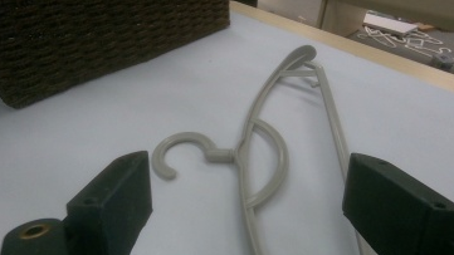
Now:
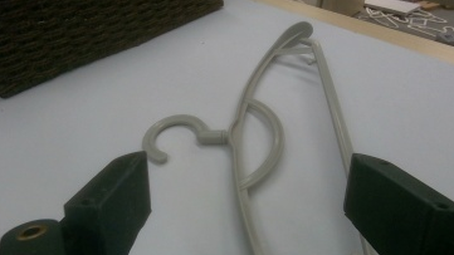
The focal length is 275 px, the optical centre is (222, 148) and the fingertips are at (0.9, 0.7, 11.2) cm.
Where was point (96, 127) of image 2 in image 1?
[106, 141]
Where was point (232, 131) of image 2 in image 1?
[238, 150]
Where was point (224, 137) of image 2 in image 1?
[231, 156]
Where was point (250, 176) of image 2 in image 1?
[256, 195]
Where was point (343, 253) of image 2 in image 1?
out of view
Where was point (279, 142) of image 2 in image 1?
[284, 162]
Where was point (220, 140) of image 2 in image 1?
[227, 158]
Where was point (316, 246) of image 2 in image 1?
out of view
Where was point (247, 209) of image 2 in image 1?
[253, 227]
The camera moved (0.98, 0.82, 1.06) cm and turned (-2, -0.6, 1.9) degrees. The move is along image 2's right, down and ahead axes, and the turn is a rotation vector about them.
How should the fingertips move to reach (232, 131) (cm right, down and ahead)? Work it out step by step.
In image 1: (238, 150)
Lens distortion: small
With the camera's turn undone = (238, 150) rotated by (2, 0.6, -1.9) degrees = (241, 140)
Parallax in x = 241 − 232 = 9 px, too small to triangulate
Depth by eye ≈ 26.5 cm
Right of the camera = (x − centre x) × depth ÷ focal length = (232 − 222) × 26.5 ÷ 275 = 1.0 cm
Down from the camera = (y − centre y) × depth ÷ focal length = (131 − 148) × 26.5 ÷ 275 = -1.6 cm
Offset = (right, down, depth) − fingertips = (1.0, -1.6, 26.5) − (0.9, 0.7, 11.2) = (0.1, -2.3, 15.3) cm
Between the fingers? no
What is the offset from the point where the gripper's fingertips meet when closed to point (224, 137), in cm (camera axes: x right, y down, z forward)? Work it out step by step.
In image 1: (231, 156)
Lens distortion: small
With the camera's turn undone = (231, 156) rotated by (2, 0.6, -1.9) degrees = (234, 146)
Parallax in x = 234 − 224 = 10 px
Pixels from centre = 234 − 222 = 12 px
Depth = (focal length × move right − pixels from centre × move ahead) ÷ parallax = (275 × 0.98 − 12 × 1.06) ÷ 10 = (269.5 − 12.72) ÷ 10 = 256.78 ÷ 10 = 25.7 cm
Right of the camera = (x − centre x) × depth ÷ focal length = (224 − 222) × 25.7 ÷ 275 = 0.2 cm
Down from the camera = (y − centre y) × depth ÷ focal length = (137 − 148) × 25.7 ÷ 275 = -1.0 cm
Offset = (right, down, depth) − fingertips = (0.2, -1.0, 25.7) − (0.9, 0.7, 11.2) = (-0.7, -1.7, 14.5) cm
Between the fingers? no
